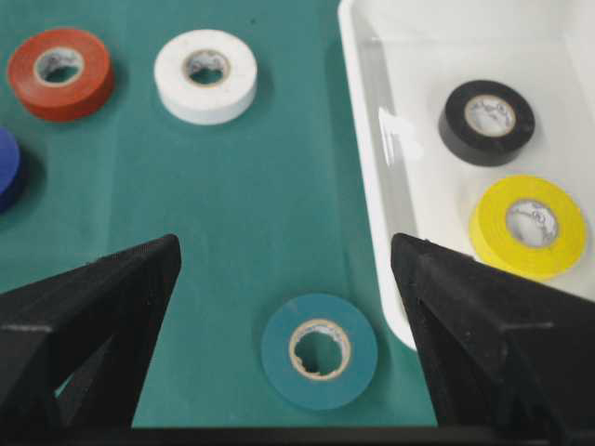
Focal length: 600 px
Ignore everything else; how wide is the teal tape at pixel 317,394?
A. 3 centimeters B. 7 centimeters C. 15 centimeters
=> B. 7 centimeters
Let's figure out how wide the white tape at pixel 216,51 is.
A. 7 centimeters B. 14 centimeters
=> A. 7 centimeters
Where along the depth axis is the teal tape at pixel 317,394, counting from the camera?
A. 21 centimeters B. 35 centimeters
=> B. 35 centimeters
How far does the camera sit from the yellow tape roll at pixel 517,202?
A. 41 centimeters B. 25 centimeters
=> A. 41 centimeters
